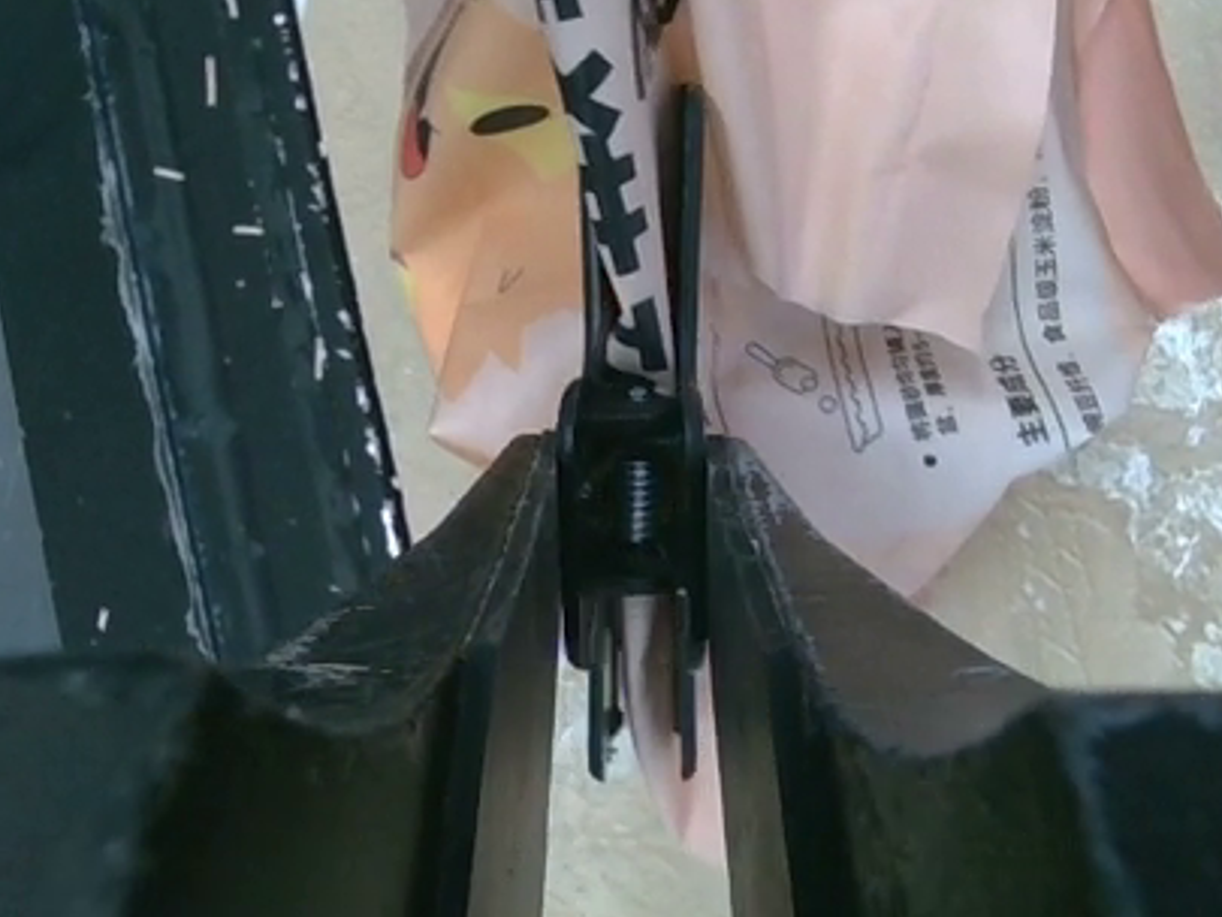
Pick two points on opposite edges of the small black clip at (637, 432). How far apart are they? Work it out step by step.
Real span ≈ 1.7 cm
Endpoints: (559, 432), (704, 432)
Span in pixels = 704 - 559 = 145 px
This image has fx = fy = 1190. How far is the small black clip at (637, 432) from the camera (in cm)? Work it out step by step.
Distance from the camera = focal length × real span / span in pixels = 1190 × 1.7 / 145 = 14.0 cm
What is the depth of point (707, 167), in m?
0.155
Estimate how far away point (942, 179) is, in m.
0.167
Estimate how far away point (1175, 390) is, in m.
0.249
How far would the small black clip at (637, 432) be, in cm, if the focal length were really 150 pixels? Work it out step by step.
Distance from the camera = focal length × real span / span in pixels = 150 × 1.7 / 145 = 1.8 cm
